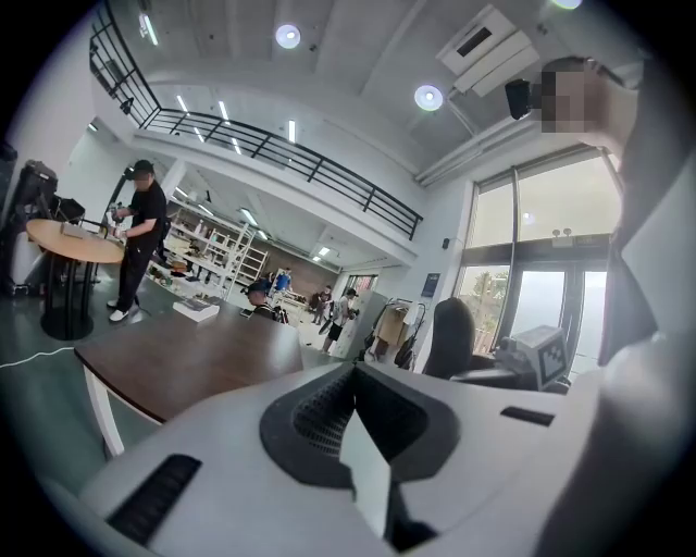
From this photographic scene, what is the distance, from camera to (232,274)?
8.791ft

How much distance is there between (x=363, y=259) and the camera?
4.857 metres

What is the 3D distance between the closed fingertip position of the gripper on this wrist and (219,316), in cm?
117.3

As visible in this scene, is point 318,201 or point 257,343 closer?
point 257,343

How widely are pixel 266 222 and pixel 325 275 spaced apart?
8.304ft

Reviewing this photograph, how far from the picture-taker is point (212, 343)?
59.2 cm

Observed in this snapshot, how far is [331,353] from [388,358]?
1.839m

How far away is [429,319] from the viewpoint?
7.786ft

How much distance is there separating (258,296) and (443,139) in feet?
14.998

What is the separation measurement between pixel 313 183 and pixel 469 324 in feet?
11.140

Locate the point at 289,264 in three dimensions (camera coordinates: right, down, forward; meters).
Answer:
(-2.037, -0.514, 5.243)

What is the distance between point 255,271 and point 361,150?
4768 mm

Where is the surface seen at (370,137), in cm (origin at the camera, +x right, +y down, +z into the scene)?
(43.9, -329.8, 307.4)

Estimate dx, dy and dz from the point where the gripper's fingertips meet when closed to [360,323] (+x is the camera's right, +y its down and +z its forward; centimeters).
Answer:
(19.3, 88.8, 338.0)

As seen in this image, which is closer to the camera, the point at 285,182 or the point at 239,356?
the point at 239,356

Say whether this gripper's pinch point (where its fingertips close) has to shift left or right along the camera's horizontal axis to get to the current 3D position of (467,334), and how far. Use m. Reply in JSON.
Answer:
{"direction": "right", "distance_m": 0.150}

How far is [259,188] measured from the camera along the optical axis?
2375 mm

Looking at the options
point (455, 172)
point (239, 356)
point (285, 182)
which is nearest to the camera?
point (239, 356)

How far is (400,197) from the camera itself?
11.359ft

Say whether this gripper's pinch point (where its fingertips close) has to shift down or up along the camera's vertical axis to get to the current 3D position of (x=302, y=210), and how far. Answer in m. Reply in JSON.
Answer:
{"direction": "up", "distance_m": 1.274}

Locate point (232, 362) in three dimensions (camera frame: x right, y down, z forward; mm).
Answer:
(-491, 341, 550)

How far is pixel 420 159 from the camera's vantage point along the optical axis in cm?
326.6

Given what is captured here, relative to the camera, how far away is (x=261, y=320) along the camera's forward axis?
121.7 centimetres

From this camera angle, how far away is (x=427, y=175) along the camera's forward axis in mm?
3352

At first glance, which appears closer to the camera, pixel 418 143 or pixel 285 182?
pixel 285 182

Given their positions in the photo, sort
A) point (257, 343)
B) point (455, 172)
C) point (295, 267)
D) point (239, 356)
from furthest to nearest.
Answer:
1. point (295, 267)
2. point (455, 172)
3. point (257, 343)
4. point (239, 356)

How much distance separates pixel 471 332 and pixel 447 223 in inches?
129.51
